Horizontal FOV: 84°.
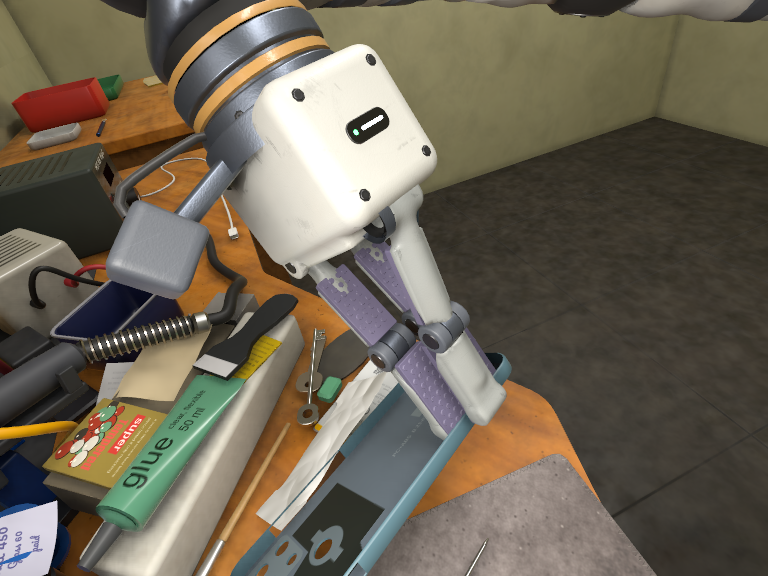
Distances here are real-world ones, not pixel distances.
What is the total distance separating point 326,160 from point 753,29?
2.762 metres

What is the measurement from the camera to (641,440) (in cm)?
104.3

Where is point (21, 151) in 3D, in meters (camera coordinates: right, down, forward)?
(-0.763, -0.287, 0.891)

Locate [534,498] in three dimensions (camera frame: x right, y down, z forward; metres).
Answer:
(0.090, 0.126, 0.254)

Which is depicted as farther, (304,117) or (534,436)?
(534,436)

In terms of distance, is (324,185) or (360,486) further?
(360,486)

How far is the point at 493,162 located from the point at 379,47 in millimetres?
865

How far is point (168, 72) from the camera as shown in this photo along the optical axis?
0.152 m

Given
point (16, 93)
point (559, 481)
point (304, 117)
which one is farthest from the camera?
point (16, 93)

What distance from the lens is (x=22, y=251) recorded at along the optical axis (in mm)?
425

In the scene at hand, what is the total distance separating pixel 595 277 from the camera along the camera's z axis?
4.996 feet

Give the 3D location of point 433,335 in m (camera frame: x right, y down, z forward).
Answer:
(0.021, 0.020, 0.176)

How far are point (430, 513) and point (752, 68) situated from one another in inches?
107.38

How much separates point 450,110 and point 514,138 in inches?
17.39

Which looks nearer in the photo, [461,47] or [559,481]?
[559,481]

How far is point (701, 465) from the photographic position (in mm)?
978

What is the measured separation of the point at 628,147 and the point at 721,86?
50.2 centimetres

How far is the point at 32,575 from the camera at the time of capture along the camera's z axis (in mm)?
229

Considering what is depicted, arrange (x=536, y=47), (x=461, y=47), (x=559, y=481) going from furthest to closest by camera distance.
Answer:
1. (x=536, y=47)
2. (x=461, y=47)
3. (x=559, y=481)

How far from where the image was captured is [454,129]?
2.067 meters

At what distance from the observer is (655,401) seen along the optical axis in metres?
1.118

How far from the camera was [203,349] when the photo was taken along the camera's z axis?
13.46 inches

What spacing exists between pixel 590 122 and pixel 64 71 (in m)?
2.428
